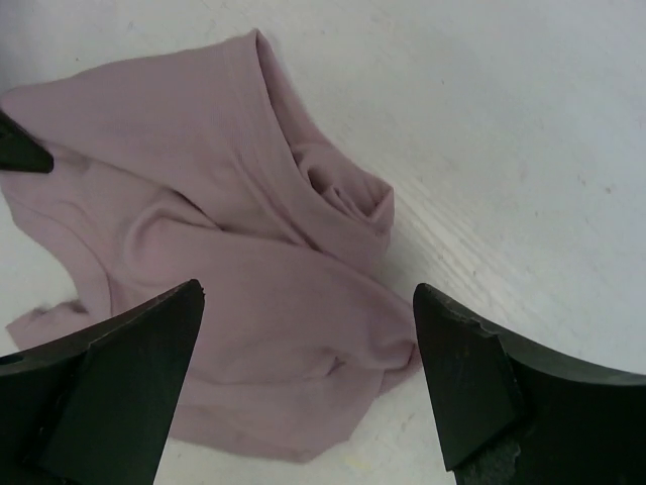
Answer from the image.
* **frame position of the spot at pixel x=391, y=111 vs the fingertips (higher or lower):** higher
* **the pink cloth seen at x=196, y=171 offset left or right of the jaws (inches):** left by 4
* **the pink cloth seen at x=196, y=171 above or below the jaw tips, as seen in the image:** above
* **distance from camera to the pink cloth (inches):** 12
